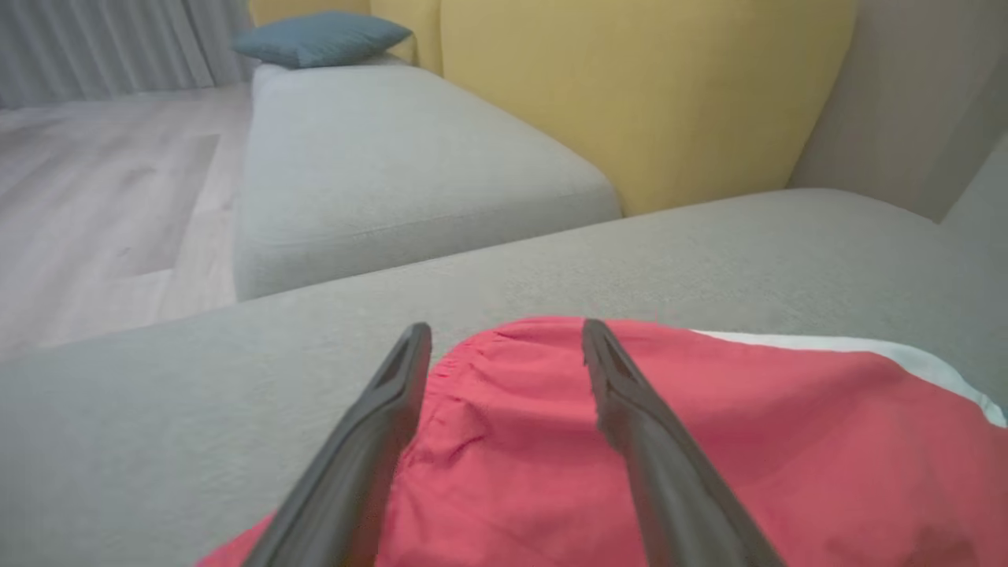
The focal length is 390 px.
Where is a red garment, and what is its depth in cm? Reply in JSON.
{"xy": [859, 455], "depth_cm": 16.6}
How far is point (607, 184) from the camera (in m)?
0.62
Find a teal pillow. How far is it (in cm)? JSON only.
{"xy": [327, 38], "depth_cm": 124.6}
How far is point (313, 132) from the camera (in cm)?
64.5
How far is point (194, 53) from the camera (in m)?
2.54
